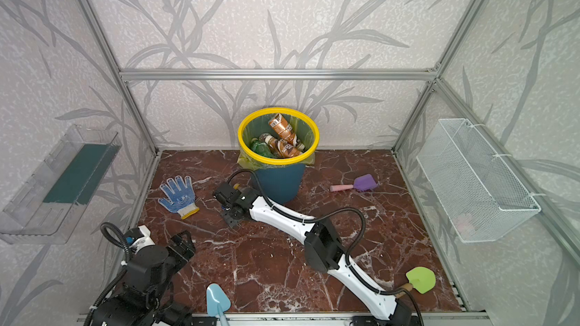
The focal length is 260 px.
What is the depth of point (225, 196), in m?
0.779
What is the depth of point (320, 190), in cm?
109.5
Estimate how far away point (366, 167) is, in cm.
117.7
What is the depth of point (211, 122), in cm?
117.0
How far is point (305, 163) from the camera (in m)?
0.855
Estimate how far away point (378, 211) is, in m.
1.018
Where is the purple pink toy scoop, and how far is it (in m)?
(363, 183), 1.102 m
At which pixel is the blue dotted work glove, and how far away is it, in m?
(182, 201), 1.045 m
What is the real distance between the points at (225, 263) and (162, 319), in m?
0.274
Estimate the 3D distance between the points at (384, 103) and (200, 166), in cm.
86.4
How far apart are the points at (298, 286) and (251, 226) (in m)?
0.272
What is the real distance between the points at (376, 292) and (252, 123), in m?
0.662
